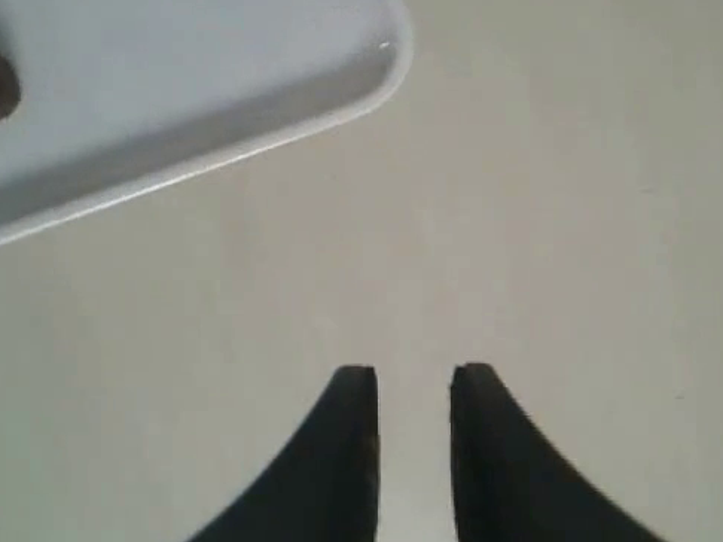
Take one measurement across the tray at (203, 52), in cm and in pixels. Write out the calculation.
Actual size ≈ 13.6 cm
Edge pixels: (17, 77), (403, 77)
Size in the image = 403 - 17 = 386 px
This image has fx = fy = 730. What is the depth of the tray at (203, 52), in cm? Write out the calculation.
Distance = focal length × actual size / size in the image = 730 × 13.6 / 386 = 25.7 cm
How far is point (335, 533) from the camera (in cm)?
7.2
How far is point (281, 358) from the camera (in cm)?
30.2
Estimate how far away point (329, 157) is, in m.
0.291
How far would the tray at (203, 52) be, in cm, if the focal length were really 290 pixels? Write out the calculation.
Distance = focal length × actual size / size in the image = 290 × 13.6 / 386 = 10.2 cm
